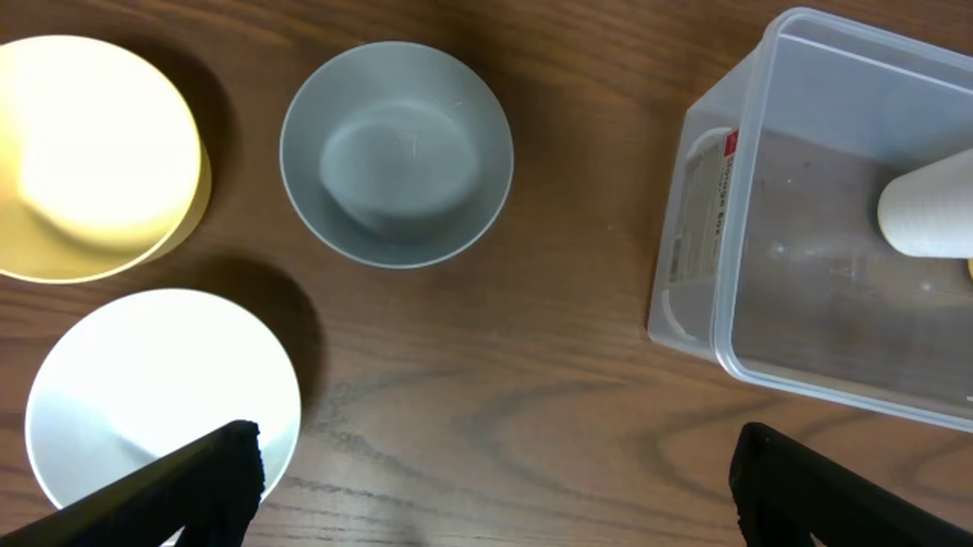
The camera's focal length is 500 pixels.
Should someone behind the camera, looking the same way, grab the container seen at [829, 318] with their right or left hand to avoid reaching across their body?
Right
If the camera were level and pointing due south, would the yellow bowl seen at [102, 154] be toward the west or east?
East
